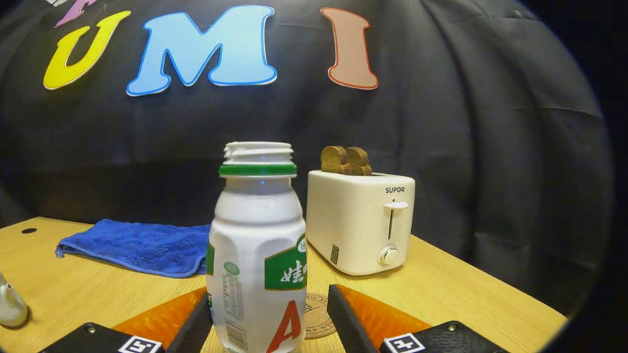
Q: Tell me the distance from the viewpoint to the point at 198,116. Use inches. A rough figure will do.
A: 17 inches
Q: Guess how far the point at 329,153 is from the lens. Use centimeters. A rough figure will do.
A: 40 centimeters
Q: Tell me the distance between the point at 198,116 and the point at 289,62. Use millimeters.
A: 256 millimeters
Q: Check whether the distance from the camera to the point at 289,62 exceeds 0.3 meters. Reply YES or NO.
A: YES
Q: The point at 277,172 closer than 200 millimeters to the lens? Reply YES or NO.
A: YES
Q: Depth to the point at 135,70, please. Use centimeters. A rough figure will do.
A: 37 centimeters
